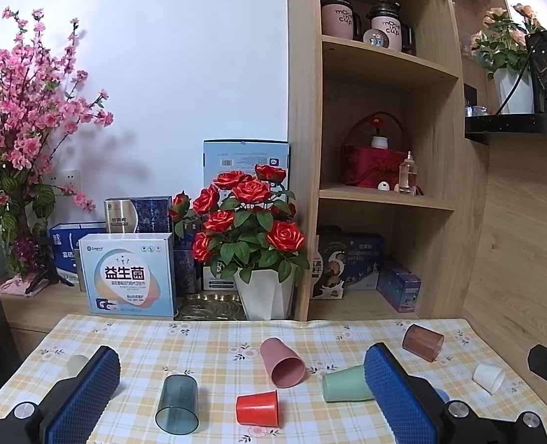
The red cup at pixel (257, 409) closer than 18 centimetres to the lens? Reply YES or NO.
NO.
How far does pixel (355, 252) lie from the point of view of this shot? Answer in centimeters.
About 102.4 centimetres.
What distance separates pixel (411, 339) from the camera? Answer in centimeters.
About 63.8 centimetres.
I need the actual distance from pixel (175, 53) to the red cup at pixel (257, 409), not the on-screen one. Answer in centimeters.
About 106.5 centimetres.
